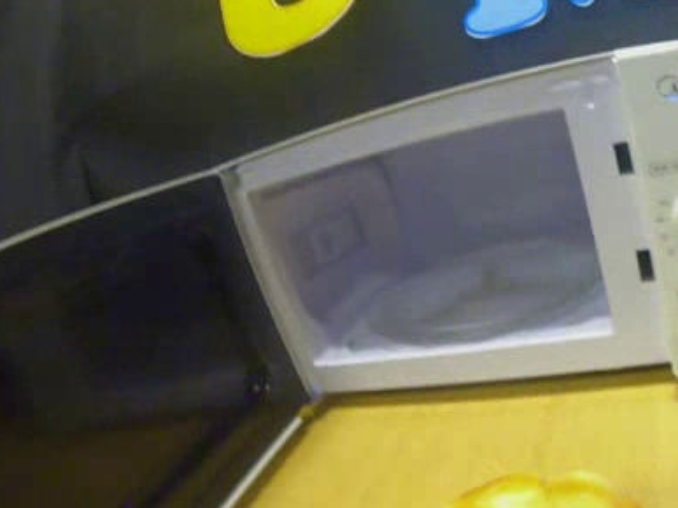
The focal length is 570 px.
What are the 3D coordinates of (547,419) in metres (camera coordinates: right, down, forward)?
(0.143, 0.135, 0.370)

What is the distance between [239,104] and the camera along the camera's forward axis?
2.926 feet

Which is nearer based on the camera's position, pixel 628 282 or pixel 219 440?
pixel 628 282

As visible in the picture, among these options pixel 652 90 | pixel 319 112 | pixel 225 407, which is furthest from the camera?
pixel 319 112

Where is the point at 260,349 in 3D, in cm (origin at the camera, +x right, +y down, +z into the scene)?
(-7.0, 8.9, 48.4)

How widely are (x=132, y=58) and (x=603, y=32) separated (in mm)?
841

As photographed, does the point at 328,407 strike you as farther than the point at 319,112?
No

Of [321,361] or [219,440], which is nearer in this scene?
[219,440]

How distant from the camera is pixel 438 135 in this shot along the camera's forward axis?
13.69 inches

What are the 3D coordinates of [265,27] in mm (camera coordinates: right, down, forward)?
(-143, -397, 830)

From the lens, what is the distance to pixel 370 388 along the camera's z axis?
0.471m

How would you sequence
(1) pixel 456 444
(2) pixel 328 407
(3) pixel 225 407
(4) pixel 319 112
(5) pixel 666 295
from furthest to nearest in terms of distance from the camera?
(4) pixel 319 112 → (2) pixel 328 407 → (3) pixel 225 407 → (1) pixel 456 444 → (5) pixel 666 295

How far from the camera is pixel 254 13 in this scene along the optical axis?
2.742 ft

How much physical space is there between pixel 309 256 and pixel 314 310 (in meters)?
0.053

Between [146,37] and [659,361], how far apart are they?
1.040 metres

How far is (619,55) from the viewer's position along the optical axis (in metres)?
0.271

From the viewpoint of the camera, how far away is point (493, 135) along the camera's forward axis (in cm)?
36.5

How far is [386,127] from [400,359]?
8.15 inches

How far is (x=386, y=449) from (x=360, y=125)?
27.1 centimetres

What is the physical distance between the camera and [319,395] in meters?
0.499

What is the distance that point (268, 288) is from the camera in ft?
1.540

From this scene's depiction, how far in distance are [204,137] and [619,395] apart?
80.8 centimetres

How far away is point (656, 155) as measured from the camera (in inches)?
10.91
